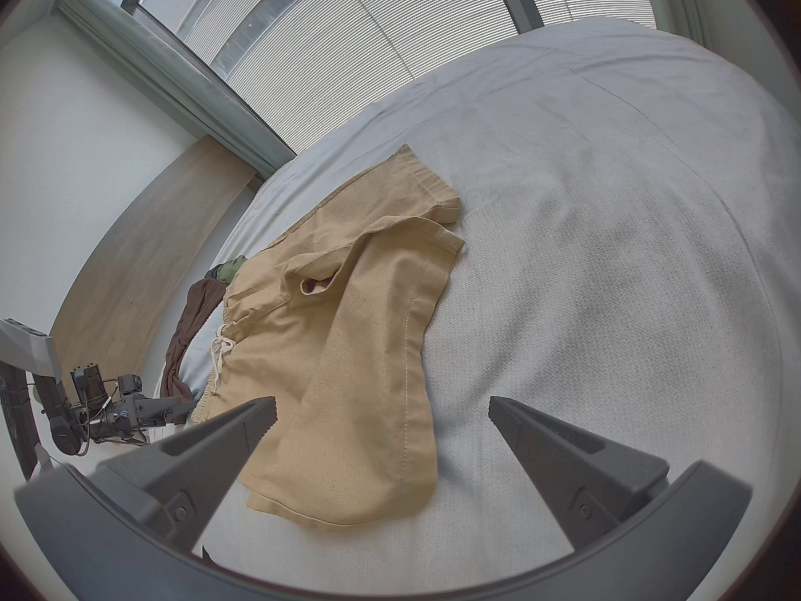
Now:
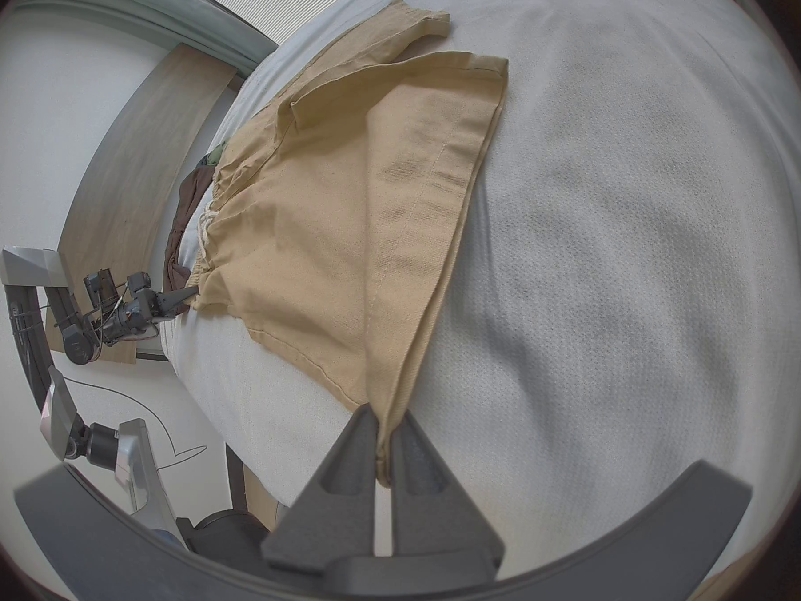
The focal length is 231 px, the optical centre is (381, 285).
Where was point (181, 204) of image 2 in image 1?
[187, 309]
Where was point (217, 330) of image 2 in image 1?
hidden
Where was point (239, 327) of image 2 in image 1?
[242, 484]
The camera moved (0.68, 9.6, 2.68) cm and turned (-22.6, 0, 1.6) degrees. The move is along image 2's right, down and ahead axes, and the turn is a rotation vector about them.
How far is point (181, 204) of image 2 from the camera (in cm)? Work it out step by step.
In image 1: (187, 309)
Lens distortion: too large to triangulate
Depth ~ 47.6 cm
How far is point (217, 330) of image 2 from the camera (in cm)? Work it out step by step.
In image 1: hidden, so can't triangulate
Depth ~ 28.0 cm
